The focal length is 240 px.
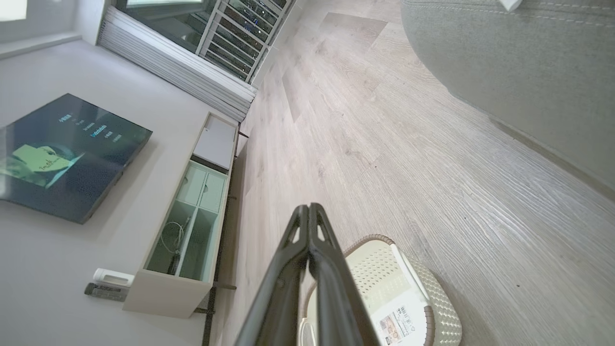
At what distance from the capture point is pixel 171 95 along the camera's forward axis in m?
3.174

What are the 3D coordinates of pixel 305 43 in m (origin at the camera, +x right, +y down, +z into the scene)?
(-0.014, -1.313, 2.412)

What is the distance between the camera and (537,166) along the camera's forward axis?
0.423 metres

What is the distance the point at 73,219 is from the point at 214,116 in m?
1.645

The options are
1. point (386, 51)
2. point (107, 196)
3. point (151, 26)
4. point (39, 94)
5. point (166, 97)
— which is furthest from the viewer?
point (151, 26)

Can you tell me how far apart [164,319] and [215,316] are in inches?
11.57

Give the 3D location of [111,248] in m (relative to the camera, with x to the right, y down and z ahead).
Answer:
(-1.177, 0.452, 1.413)

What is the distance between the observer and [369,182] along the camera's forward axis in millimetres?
792

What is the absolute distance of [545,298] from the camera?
1.144 feet

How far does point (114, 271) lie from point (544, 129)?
6.029 feet

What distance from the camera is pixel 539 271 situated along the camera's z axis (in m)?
0.367

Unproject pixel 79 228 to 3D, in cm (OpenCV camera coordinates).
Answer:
(-134.9, 33.2, 138.3)

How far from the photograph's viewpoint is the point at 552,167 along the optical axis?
0.403m

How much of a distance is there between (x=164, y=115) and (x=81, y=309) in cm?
213.2

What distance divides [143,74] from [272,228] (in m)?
3.174

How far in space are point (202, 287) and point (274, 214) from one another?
51.0cm

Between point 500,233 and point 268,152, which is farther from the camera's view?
point 268,152

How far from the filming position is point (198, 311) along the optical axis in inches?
57.48

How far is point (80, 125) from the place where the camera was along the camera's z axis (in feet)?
6.062

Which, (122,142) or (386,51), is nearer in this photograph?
(386,51)

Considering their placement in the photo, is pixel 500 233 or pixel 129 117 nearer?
pixel 500 233

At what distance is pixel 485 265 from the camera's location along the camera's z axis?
0.434 meters

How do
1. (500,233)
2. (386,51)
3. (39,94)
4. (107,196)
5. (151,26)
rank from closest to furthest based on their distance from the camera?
(500,233) < (386,51) < (107,196) < (39,94) < (151,26)
